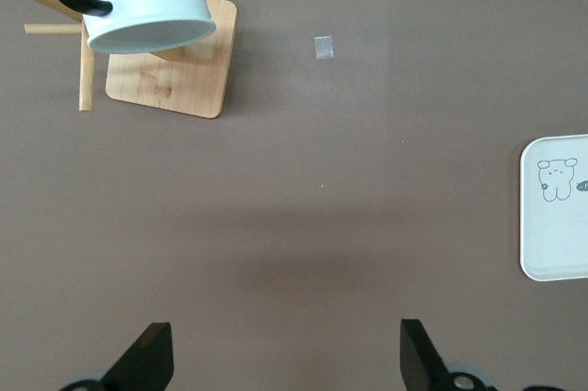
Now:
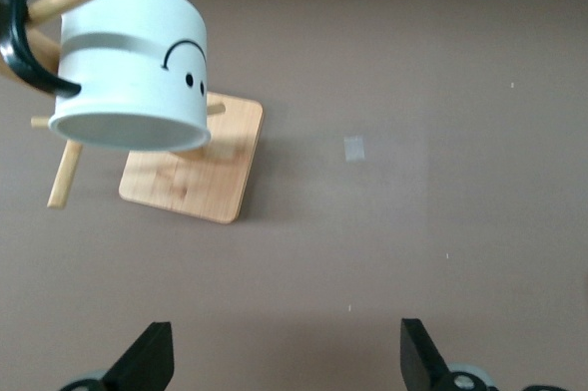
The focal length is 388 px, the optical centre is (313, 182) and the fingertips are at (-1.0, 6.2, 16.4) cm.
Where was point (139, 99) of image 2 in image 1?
[160, 7]
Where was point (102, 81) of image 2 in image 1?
out of view
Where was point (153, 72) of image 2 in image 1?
out of view
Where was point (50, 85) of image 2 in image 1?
[86, 7]
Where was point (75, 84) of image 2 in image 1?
[107, 3]
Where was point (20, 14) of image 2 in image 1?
out of view
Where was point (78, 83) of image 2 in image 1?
[109, 2]
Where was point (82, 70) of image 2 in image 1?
out of view
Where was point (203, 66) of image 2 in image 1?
out of view
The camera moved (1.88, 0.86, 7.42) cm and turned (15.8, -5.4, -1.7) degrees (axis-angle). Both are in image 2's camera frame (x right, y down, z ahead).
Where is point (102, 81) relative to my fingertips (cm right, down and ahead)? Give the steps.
Same point in image 1: out of view, so can't triangulate
Depth by eye ≈ 21.2 cm
Right of the camera ≈ -11.7 cm
Down from the camera ≈ -5.6 cm
Offset = (right, down, depth) − fingertips = (-11.7, -5.6, 21.2) − (-1.0, 6.2, 16.4) = (-10.7, -11.8, 4.8) cm
Between the fingers? no
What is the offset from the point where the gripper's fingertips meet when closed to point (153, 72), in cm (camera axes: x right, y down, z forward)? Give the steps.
Same point in image 1: out of view, so can't triangulate
Depth by eye ≈ 22.1 cm
Right of the camera ≈ -9.2 cm
Down from the camera ≈ -6.4 cm
Offset = (right, down, depth) − fingertips = (-9.2, -6.4, 22.1) − (-1.0, 6.2, 16.4) = (-8.2, -12.6, 5.7) cm
Between the fingers? no
